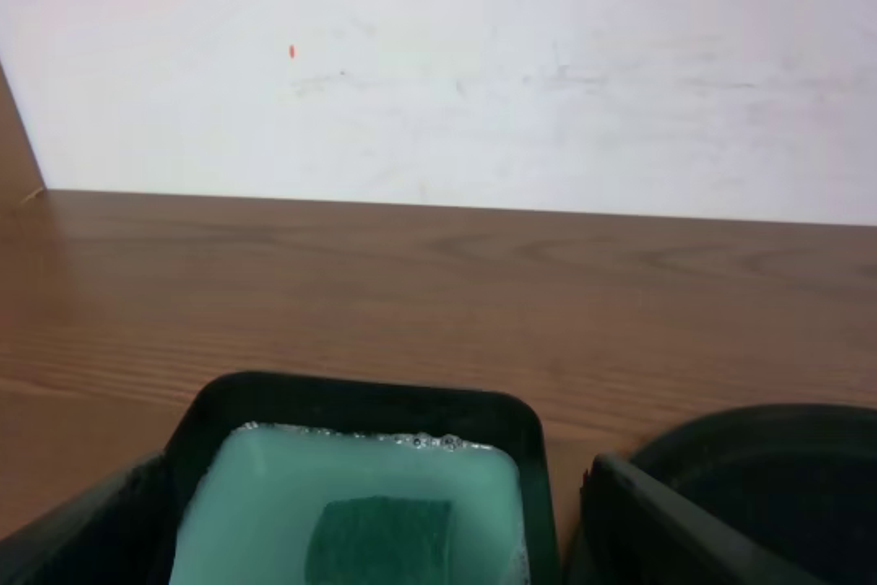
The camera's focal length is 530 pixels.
<question>Which direction along each gripper axis, and how far, to get the fingertips on the sponge near x=380, y=541? Roughly is fine.</question>
<answer>It needs 0 cm right, 13 cm down and 9 cm forward.</answer>
